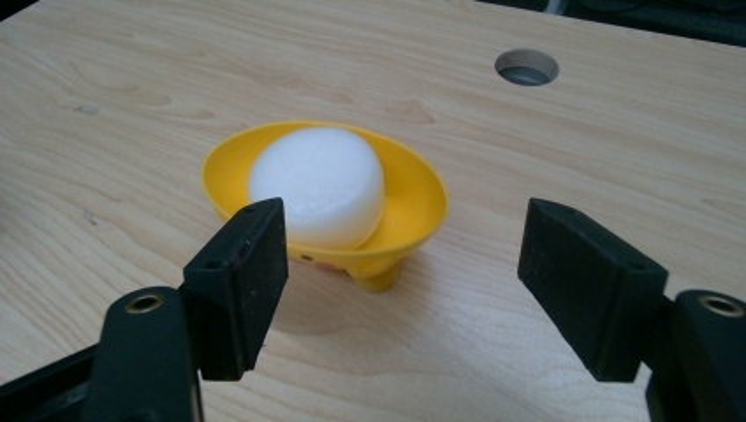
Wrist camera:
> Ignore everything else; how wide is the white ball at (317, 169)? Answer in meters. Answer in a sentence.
In reality, the white ball at (317, 169) is 0.063 m wide.
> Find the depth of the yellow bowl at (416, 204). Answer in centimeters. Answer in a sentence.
The yellow bowl at (416, 204) lies at roughly 19.7 cm from the camera.
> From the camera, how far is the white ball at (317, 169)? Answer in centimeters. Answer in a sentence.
The distance from the camera to the white ball at (317, 169) is 17.5 cm.
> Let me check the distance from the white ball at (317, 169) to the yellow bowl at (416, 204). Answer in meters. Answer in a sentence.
As the crow flies, the white ball at (317, 169) to the yellow bowl at (416, 204) is 0.055 m.
